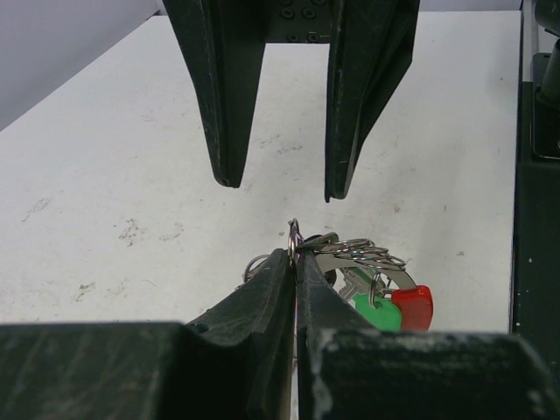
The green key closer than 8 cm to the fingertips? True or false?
true
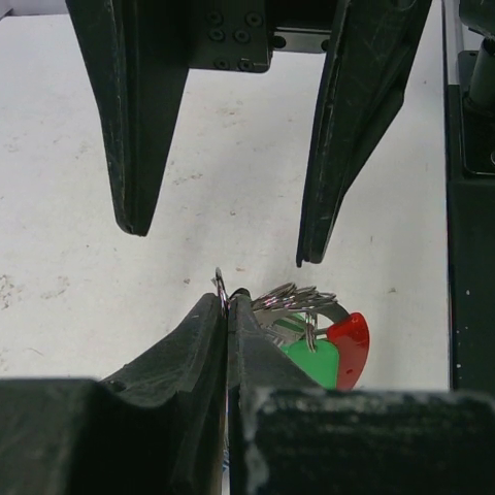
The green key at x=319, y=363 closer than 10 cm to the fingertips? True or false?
true
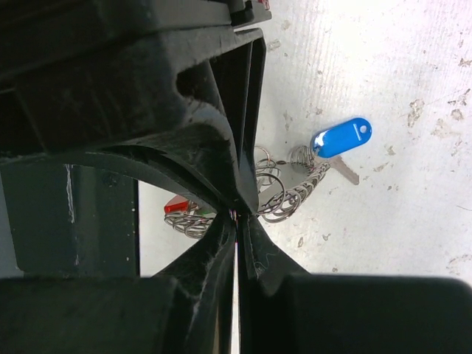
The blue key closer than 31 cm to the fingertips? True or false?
true
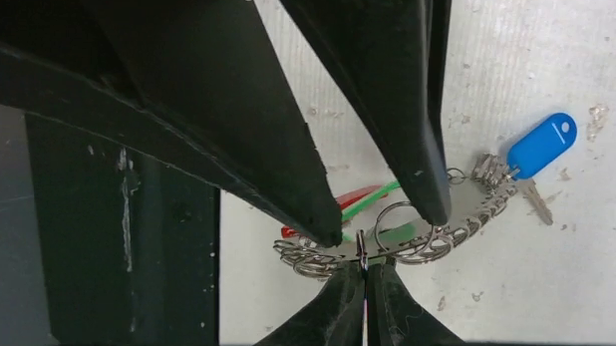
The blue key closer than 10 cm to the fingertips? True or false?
false
